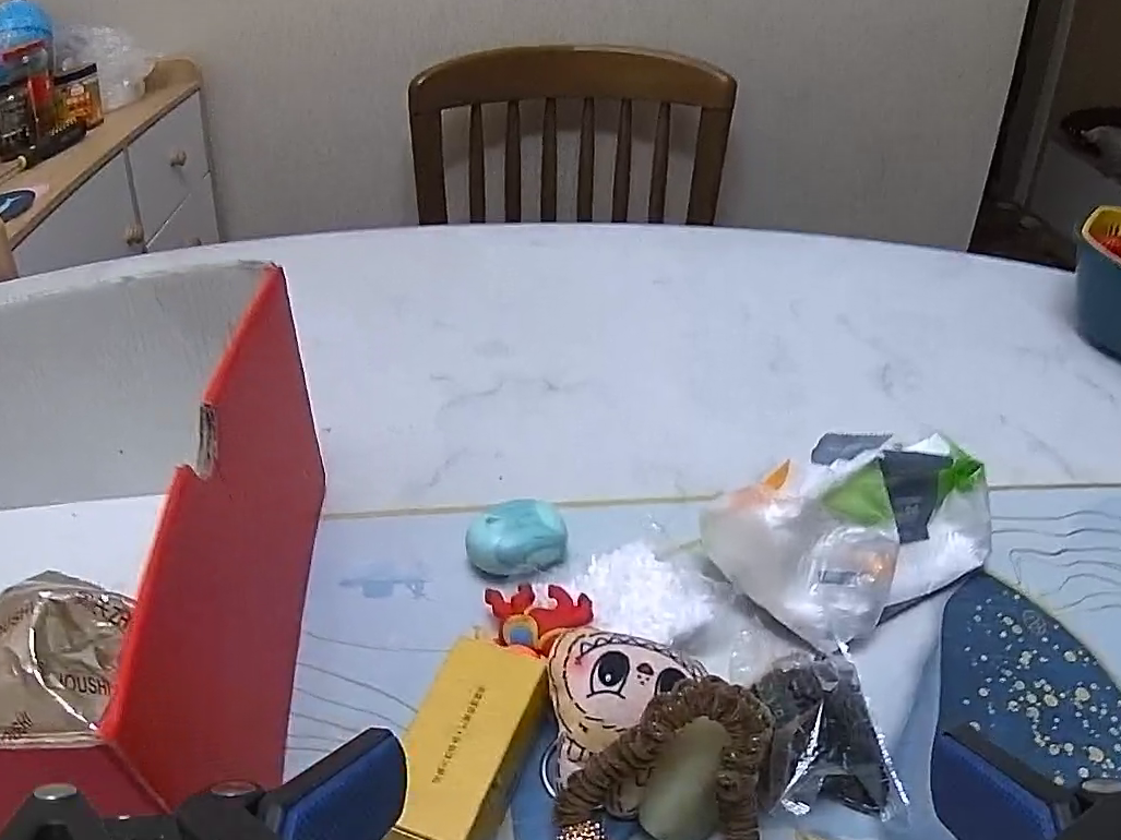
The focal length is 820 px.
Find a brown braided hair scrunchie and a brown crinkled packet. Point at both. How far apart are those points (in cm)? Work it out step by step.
Brown braided hair scrunchie: pixel (680, 796), depth: about 22.9 cm
Brown crinkled packet: pixel (36, 666), depth: about 20.8 cm
Offset in the image plane: about 21.5 cm
Depth offset = 22.9 - 20.8 = 2.1 cm
Distance = sqrt(offset in the image plane^2 + depth offset^2) = sqrt(21.5^2 + 2.1^2) = 21.6 cm
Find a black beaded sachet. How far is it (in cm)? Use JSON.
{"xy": [833, 731], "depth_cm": 24.7}
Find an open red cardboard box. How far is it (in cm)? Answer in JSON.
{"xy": [243, 513], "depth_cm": 23.0}
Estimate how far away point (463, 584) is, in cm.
31.2
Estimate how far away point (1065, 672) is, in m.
0.306
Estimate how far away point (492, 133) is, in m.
1.043
